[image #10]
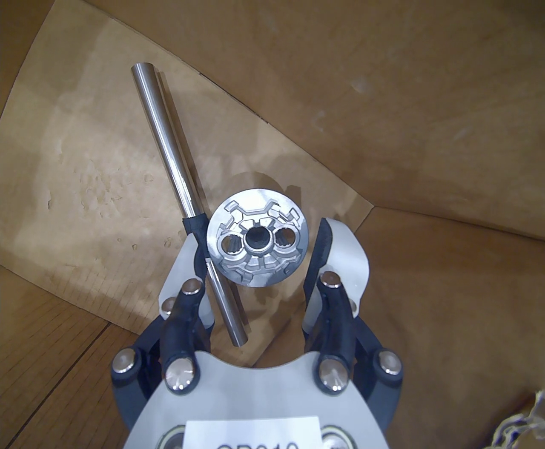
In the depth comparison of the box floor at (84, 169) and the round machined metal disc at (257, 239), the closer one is the round machined metal disc.
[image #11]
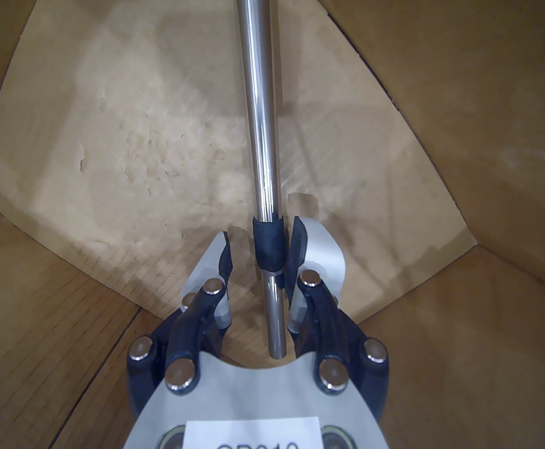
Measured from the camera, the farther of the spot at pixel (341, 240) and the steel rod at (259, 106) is the spot at pixel (341, 240).
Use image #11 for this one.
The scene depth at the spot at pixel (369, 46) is 10 centimeters.
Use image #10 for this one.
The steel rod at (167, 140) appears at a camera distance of 14 centimeters.
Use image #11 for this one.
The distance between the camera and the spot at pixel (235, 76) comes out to 11 centimeters.
